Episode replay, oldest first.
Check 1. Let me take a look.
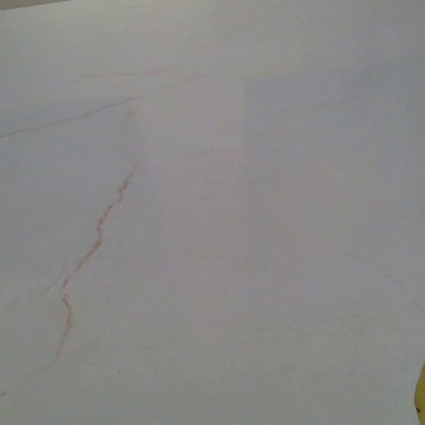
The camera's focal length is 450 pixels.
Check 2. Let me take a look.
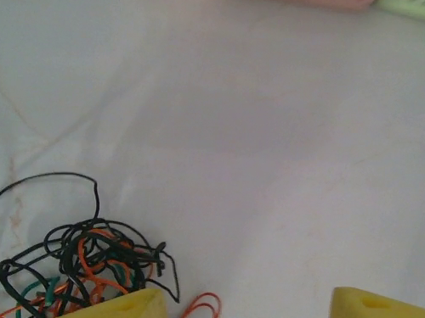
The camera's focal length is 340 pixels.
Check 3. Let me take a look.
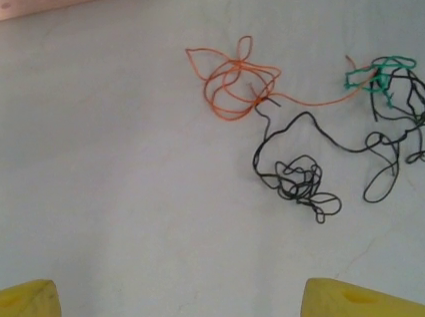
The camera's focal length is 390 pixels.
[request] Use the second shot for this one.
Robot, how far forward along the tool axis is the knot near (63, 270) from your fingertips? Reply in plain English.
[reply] Something like 7.6 cm.
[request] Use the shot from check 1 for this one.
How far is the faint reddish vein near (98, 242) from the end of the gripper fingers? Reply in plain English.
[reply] About 11.7 cm.
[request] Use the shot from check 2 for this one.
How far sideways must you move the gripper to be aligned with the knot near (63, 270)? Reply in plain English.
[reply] Roughly 10.2 cm left.
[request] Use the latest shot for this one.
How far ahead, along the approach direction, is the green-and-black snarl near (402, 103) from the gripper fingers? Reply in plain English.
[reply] Close to 35.0 cm.
